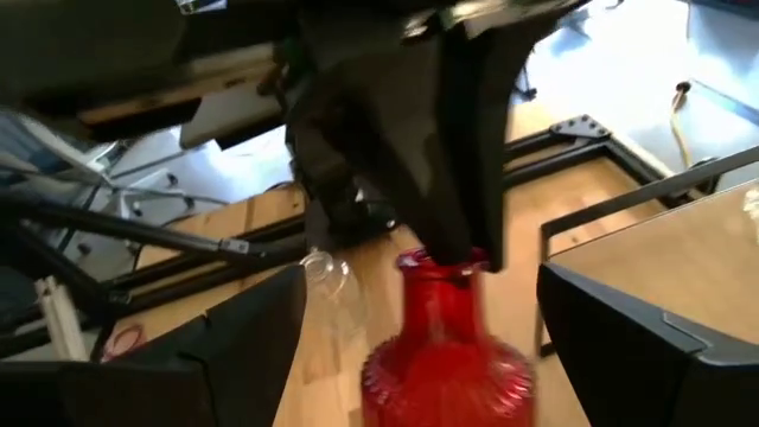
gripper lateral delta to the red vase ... 7 millimetres to the right.
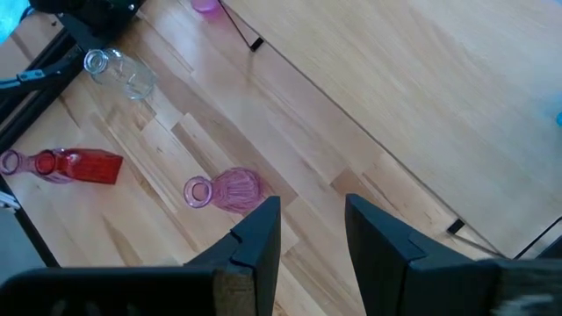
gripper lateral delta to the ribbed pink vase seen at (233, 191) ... 79 millimetres to the left.
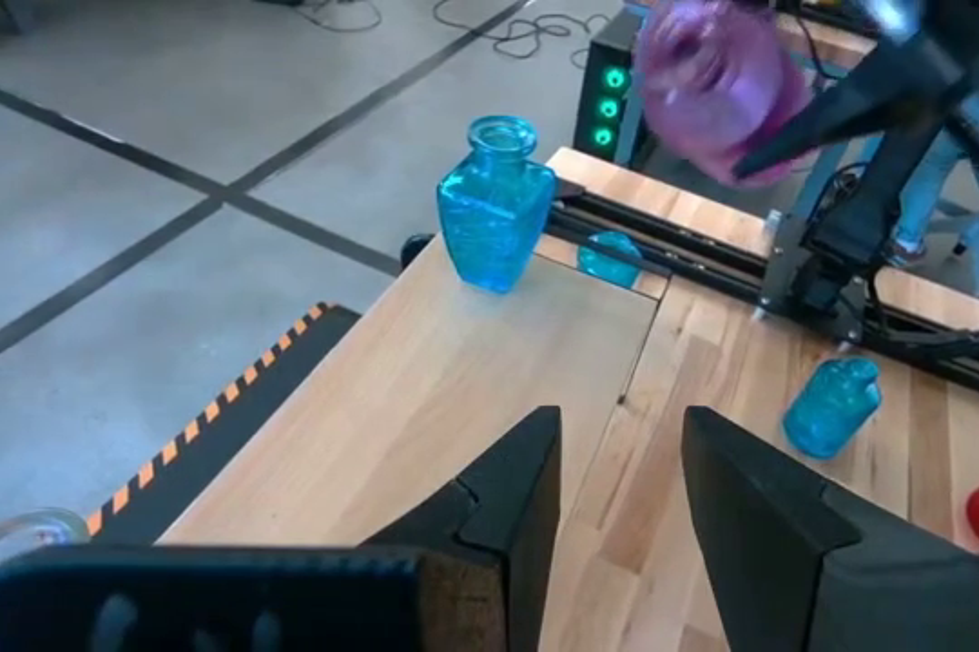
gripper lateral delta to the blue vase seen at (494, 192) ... 68 millimetres to the left.
